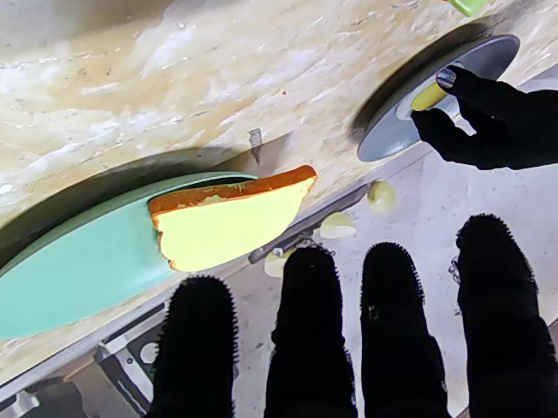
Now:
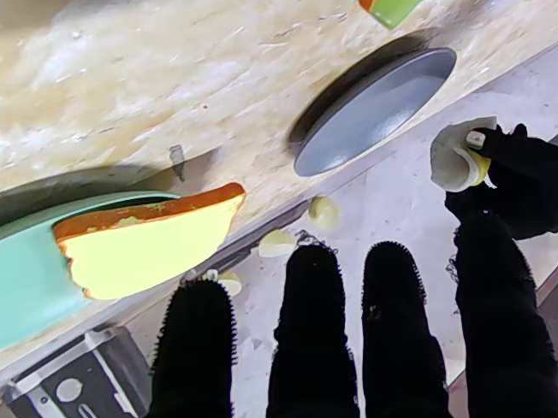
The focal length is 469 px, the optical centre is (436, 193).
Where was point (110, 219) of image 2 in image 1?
[197, 196]
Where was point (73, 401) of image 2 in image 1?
[152, 363]
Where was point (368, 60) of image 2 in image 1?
[434, 47]
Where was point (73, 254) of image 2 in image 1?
[163, 228]
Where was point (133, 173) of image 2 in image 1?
[217, 155]
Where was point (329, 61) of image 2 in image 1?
[397, 48]
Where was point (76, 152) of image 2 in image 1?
[172, 134]
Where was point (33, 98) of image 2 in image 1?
[142, 84]
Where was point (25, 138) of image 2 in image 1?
[132, 120]
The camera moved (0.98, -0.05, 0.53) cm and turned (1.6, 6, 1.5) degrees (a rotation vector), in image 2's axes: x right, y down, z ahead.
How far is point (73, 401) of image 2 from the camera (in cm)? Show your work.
In image 1: (152, 363)
Lens distortion: small
Corrected for the turn = (152, 363) rotated by (-1.6, -6, -1.5) degrees = (82, 400)
Disparity in x = 82 - 73 = 9 px, too small to triangulate
Depth by eye ≈ 44.0 cm
